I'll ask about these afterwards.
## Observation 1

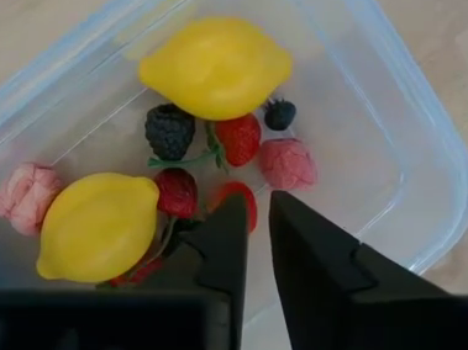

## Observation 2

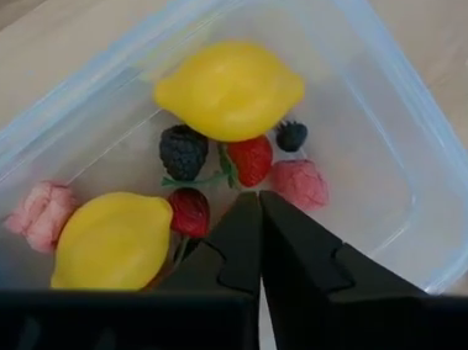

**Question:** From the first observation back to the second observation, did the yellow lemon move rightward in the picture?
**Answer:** yes

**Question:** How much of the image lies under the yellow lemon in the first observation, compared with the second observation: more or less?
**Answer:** less

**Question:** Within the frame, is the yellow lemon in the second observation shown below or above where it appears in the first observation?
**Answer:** above

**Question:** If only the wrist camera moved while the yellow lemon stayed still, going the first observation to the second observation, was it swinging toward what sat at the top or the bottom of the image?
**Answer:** the bottom

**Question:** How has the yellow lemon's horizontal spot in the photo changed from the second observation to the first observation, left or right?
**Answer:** left

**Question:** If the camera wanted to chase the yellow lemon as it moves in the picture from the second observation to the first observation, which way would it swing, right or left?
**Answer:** left

